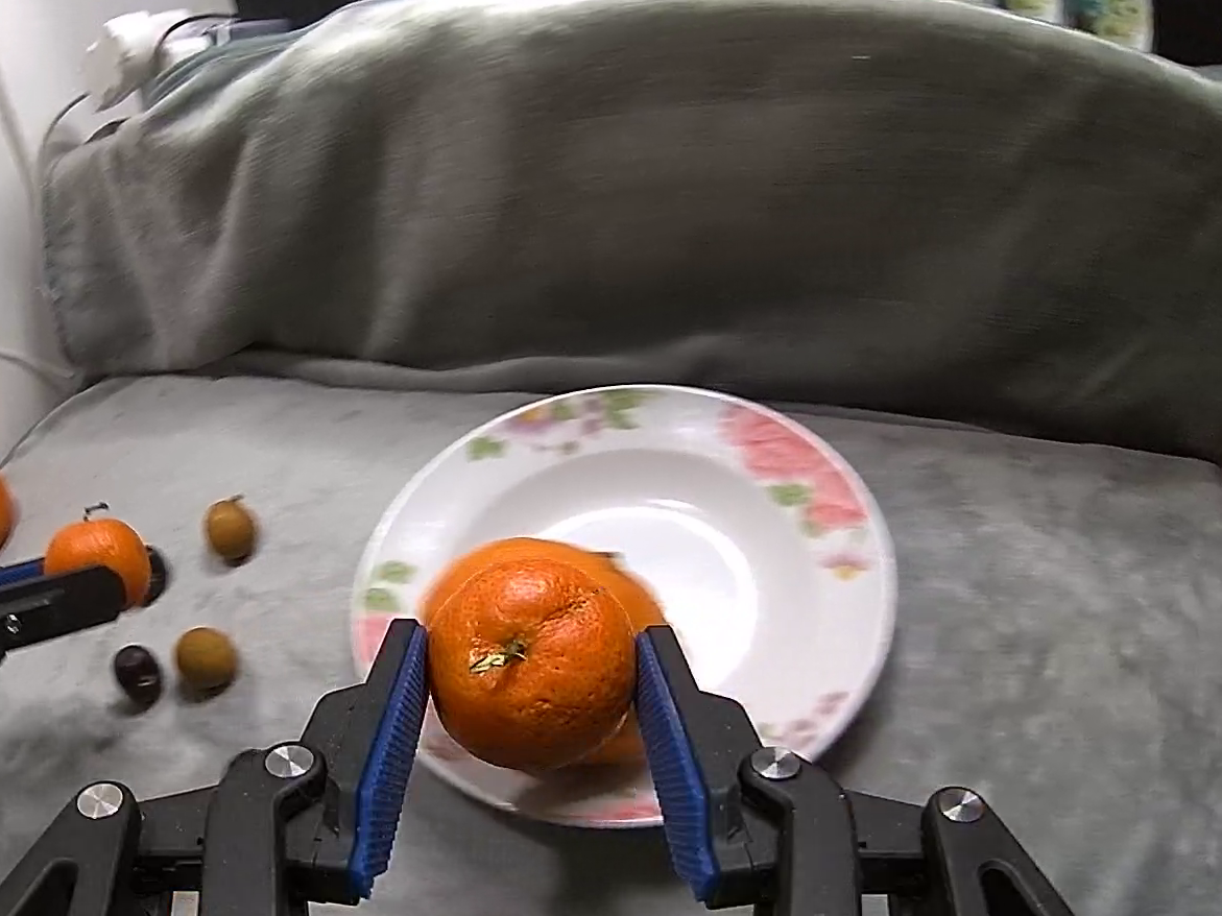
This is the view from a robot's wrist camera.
I'm trying to figure out if the large orange seen at 528,645 or the grey blanket seen at 846,197 is closer to the camera. Which?
Answer:
The large orange
how far away is the grey blanket seen at 846,197 from the large orange seen at 528,645
Report lengths in mm.
Answer:
224 millimeters
How wide is the large orange seen at 528,645, so I know how far to open the claw in mm?
Answer:
37 millimeters
From this vantage point, how far off is the floral white plate seen at 760,540 in mm?
Answer:
221 millimeters
